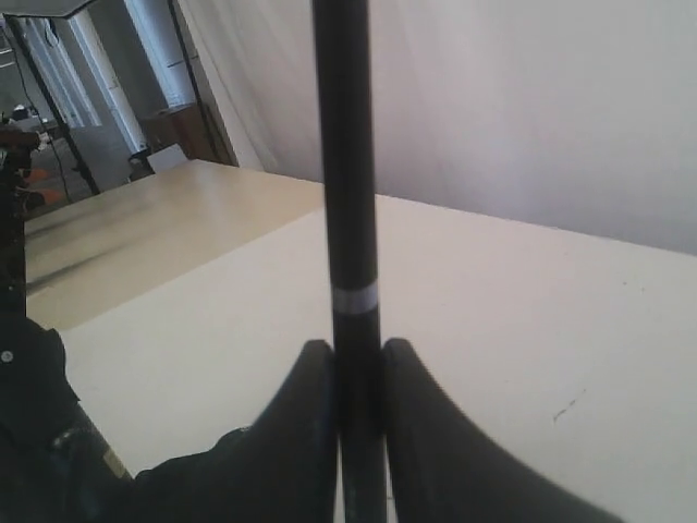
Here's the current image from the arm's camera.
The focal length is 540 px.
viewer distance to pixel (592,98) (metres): 0.723
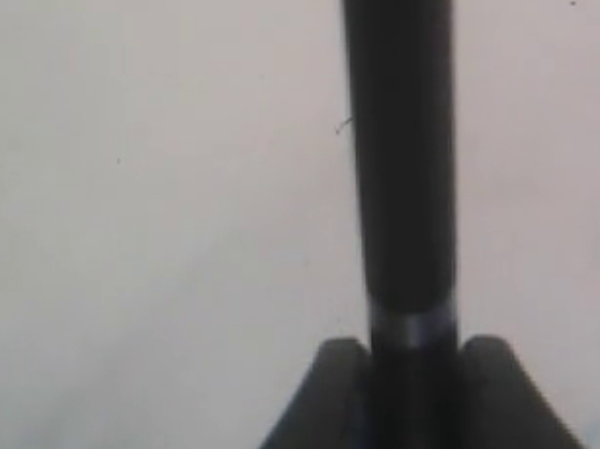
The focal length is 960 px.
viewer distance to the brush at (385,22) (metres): 0.078
